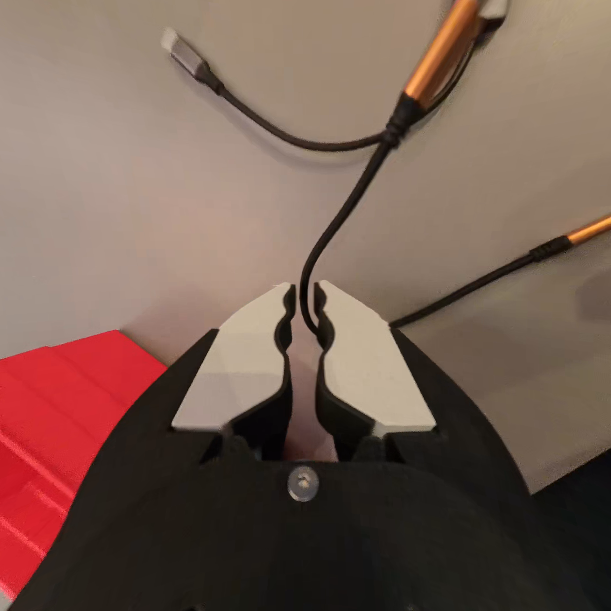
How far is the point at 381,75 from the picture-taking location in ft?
0.421

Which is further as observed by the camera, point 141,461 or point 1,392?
point 1,392

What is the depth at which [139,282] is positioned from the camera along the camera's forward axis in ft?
0.694

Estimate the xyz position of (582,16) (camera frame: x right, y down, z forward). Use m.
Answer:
(0.113, -0.117, 0.104)

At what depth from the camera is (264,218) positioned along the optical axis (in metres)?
0.166

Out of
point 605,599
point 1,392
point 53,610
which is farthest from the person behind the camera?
point 605,599

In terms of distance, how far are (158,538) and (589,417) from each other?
0.213 meters

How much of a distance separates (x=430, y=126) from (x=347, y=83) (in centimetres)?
4.8

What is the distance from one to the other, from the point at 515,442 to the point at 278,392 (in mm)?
177

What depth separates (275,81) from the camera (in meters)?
0.142

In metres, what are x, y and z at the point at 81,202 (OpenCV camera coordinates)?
(-0.179, -0.082, 0.205)

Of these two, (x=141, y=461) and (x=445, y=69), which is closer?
(x=141, y=461)

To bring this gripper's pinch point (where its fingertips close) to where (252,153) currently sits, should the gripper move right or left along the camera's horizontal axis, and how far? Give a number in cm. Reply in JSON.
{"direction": "left", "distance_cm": 3.3}

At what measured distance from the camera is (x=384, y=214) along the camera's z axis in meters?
0.146

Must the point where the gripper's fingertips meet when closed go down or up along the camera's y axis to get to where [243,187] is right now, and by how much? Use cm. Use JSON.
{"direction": "up", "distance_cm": 6.5}

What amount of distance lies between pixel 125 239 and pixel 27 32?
0.145 metres

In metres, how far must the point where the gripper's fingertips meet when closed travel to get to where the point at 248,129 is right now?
0.102

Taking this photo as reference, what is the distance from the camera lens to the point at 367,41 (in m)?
0.126

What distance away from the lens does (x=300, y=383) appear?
7.66 inches

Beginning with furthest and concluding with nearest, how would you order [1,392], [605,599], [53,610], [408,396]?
[605,599]
[1,392]
[408,396]
[53,610]

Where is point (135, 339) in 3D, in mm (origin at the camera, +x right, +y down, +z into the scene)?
(-154, 31, 232)

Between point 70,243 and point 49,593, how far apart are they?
0.262 m

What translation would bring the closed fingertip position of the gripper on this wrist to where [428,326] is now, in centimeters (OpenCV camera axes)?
(7.5, 2.3, 1.3)

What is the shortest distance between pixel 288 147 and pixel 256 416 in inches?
5.81

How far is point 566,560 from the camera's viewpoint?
0.191 meters

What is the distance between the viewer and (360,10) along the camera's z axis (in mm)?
124

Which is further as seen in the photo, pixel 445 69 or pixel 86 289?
pixel 86 289
